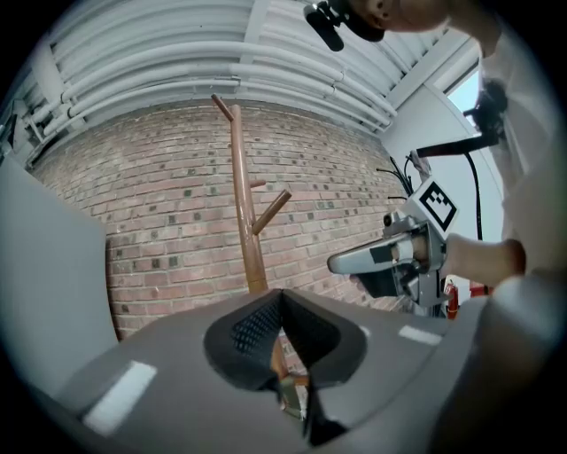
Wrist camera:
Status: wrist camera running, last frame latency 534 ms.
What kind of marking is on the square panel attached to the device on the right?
A black and white fiducial-style pattern
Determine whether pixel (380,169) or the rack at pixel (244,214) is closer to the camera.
The rack at pixel (244,214)
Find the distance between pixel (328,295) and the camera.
58.6 centimeters
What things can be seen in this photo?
A wooden stand with pegs, a brick wall, white overhead pipes, dark gripper fingers, a person and a hand-held gripper device with a square marker are in view.
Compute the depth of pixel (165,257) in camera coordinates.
42.1 centimeters
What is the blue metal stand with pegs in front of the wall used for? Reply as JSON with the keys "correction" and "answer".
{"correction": "The stand is brown and looks wooden, not blue metal.", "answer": "It looks like a coat stand, with pegs for hanging things."}
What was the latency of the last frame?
The last frame latency was 534 ms.
